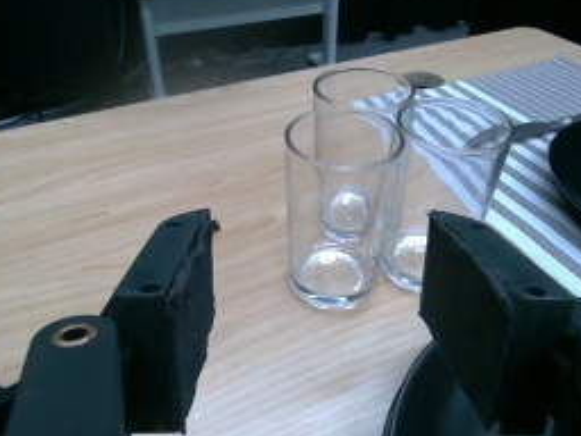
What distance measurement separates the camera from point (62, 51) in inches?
63.56

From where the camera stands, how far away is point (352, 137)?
0.949ft

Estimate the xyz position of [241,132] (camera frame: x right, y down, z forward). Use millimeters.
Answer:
(-48, -83, 480)

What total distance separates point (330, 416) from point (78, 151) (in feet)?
1.110

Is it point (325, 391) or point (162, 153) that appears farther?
point (162, 153)

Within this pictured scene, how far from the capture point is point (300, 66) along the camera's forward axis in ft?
7.124

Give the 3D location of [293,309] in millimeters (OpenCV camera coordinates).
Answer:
(2, 58, 311)

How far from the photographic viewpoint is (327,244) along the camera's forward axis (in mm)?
275

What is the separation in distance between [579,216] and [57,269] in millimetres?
387

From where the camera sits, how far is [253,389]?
268mm

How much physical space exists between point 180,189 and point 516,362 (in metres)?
0.360

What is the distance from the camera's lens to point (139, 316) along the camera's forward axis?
0.072 m

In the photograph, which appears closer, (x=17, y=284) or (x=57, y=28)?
(x=17, y=284)

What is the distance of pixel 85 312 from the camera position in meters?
0.310

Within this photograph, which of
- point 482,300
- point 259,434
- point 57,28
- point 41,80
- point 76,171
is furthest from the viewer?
point 41,80

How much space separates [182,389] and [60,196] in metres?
0.368

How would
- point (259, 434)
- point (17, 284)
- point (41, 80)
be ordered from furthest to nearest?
point (41, 80) → point (17, 284) → point (259, 434)

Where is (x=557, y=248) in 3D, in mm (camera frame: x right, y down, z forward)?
(189, 22, 355)

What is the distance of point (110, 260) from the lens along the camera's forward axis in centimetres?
34.4

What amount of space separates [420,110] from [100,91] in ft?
5.273

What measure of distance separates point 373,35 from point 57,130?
2228 millimetres

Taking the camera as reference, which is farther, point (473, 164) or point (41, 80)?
point (41, 80)

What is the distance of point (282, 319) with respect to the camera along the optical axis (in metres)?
0.306
